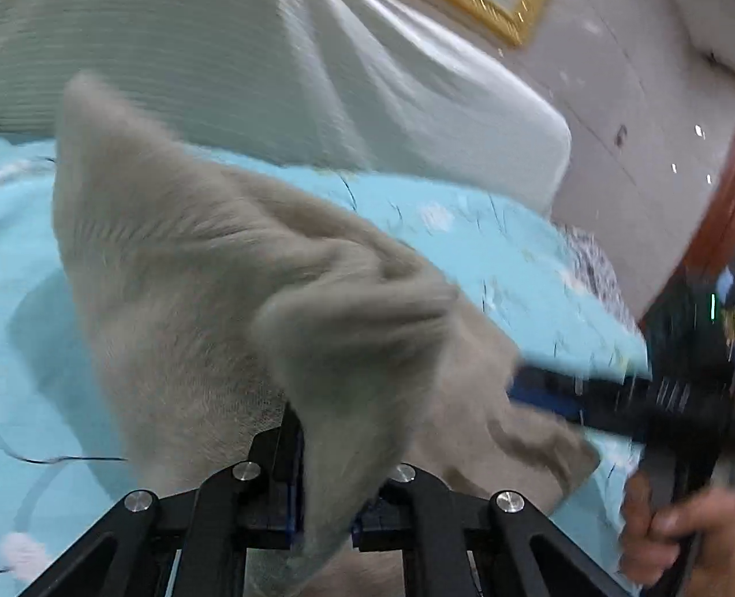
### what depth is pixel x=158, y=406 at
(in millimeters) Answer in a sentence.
Pixel x=158, y=406 is at a depth of 112 millimeters.

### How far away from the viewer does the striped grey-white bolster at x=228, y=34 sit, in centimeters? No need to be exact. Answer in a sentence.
The striped grey-white bolster at x=228, y=34 is at a depth of 33 centimeters.

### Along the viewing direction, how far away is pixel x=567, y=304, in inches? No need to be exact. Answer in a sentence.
The distance between the lens and pixel x=567, y=304 is 21 inches.

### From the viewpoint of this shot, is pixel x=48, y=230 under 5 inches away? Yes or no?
no

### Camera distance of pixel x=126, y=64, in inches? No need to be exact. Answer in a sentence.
Pixel x=126, y=64 appears at a camera distance of 11 inches.

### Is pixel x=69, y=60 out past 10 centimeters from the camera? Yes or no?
yes

